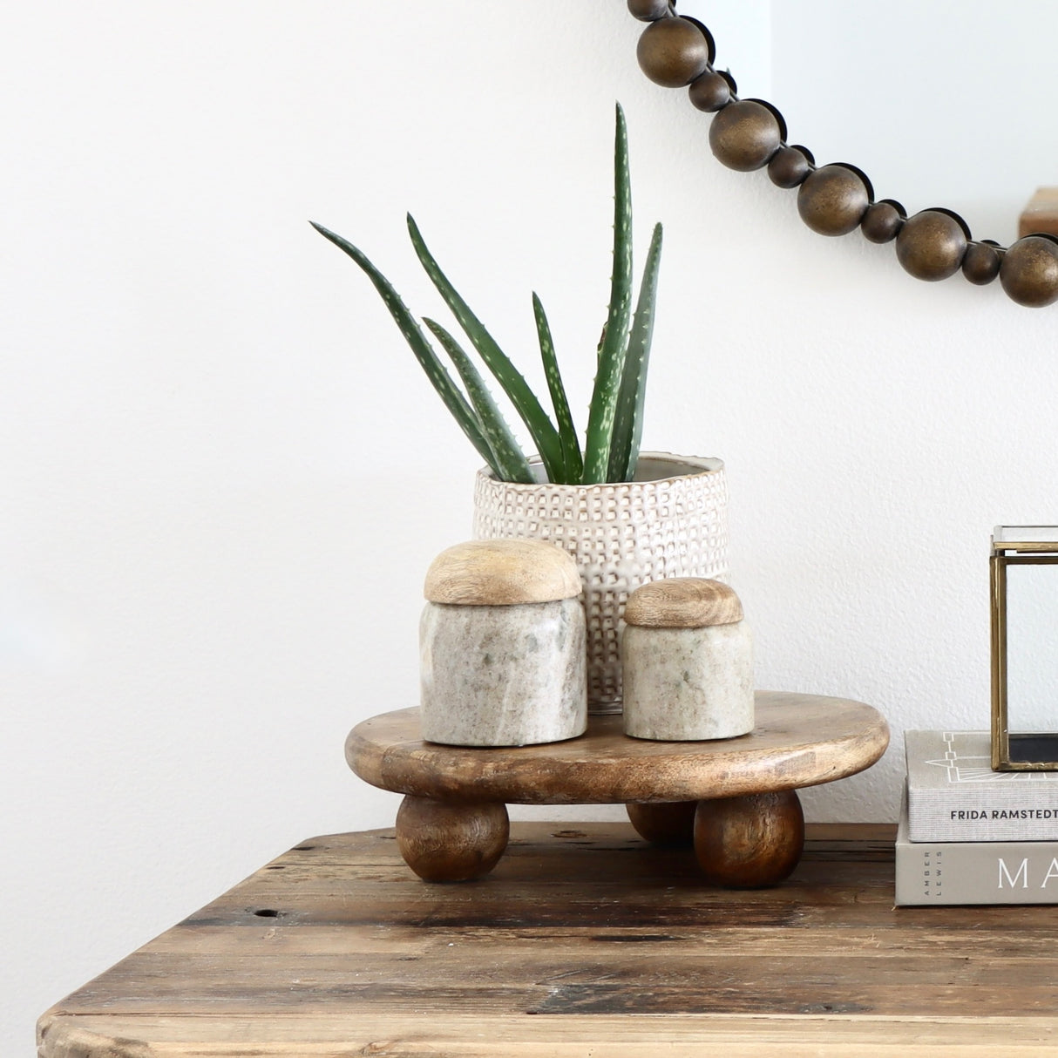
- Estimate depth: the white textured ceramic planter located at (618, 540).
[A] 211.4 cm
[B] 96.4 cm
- [B] 96.4 cm
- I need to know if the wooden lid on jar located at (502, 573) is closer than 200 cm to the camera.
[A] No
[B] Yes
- [B] Yes
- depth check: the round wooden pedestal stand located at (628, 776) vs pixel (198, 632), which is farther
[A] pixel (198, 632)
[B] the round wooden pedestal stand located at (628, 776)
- [A] pixel (198, 632)
